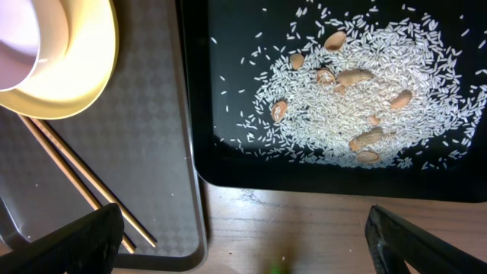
**Question:** the move, not forward, that aims the claw at the black tray at pixel (233,20)?
**Answer:** It needs 0.3 inches to the left and 2.9 inches up.

**Question:** What move in the gripper's own frame would carry the fingertips to the white cup?
**Answer:** About 8.6 inches to the left, 2.0 inches up and 7.4 inches forward.

**Question:** Measured only along the gripper's pointing direction, how far away from the fingertips is the black tray at pixel (233,20)?
**Answer:** Approx. 6.6 inches.

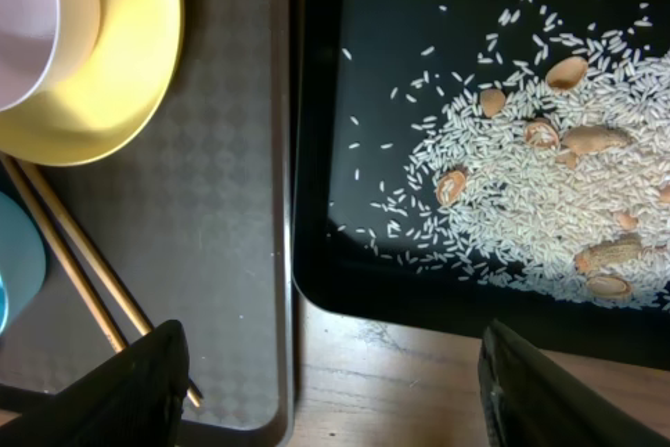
**Question:** Measured only along the gripper's pointing direction, how far away from the fingertips is the yellow plate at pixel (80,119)?
**Answer:** Approx. 7.7 inches.

